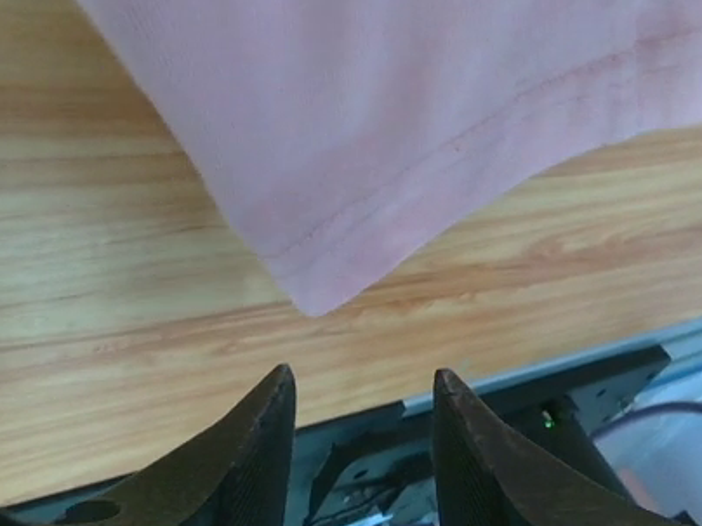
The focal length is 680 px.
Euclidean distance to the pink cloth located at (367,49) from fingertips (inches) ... 2.8
